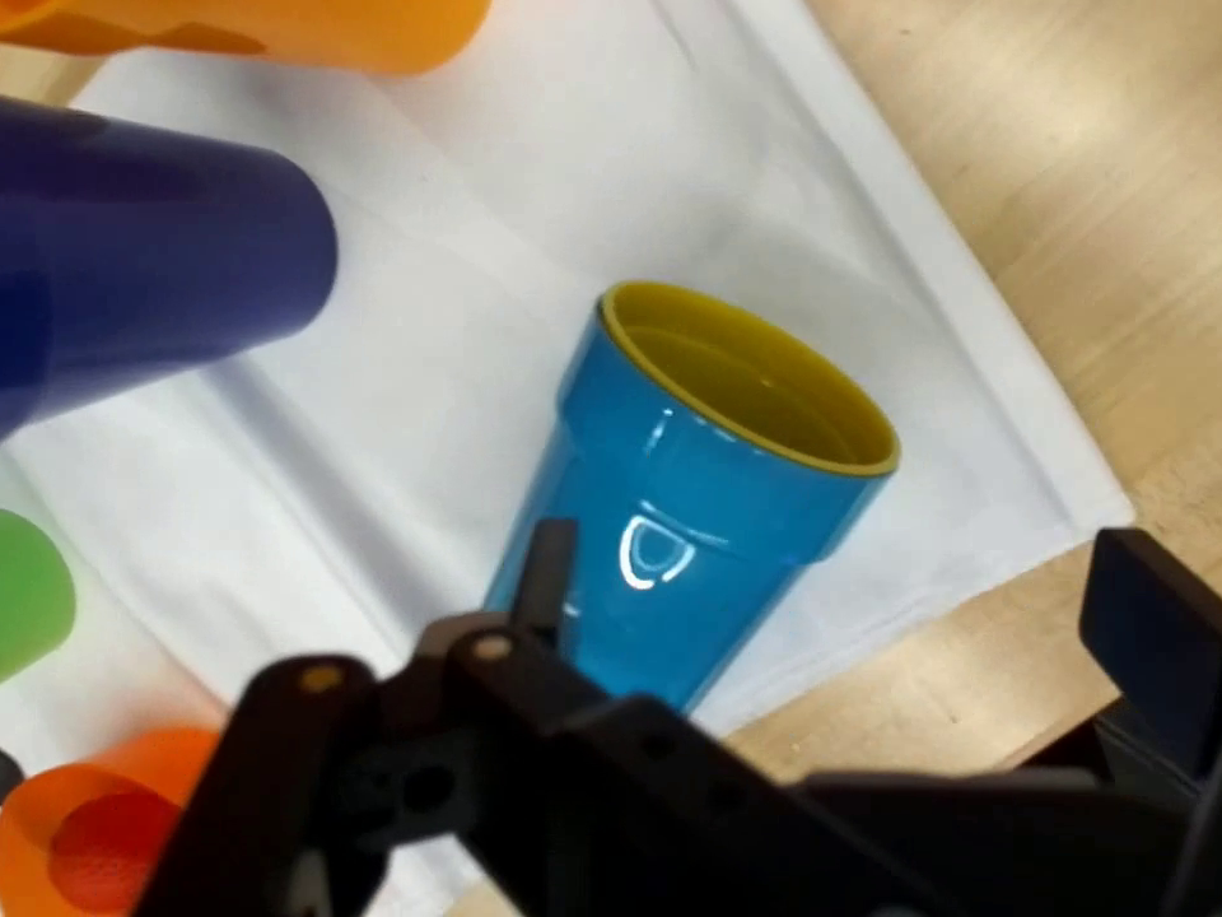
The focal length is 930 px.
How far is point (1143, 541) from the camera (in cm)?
14.8
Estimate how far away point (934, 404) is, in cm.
28.0
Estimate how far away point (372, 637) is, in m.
0.349
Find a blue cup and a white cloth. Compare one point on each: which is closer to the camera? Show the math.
Blue cup: pixel (688, 510), depth ≈ 20.5 cm
White cloth: pixel (462, 254), depth ≈ 30.3 cm
Comparison: 20.5 < 30.3
Closer: blue cup
